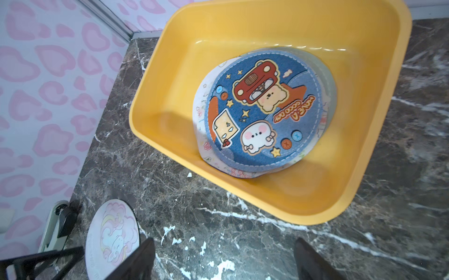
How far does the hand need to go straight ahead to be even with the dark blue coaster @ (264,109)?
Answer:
16.9 centimeters
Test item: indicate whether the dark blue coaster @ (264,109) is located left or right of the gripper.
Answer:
right
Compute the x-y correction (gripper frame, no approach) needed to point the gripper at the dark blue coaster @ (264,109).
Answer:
5.7 centimeters to the right; 2.2 centimeters up
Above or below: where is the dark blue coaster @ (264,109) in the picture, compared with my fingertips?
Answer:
above
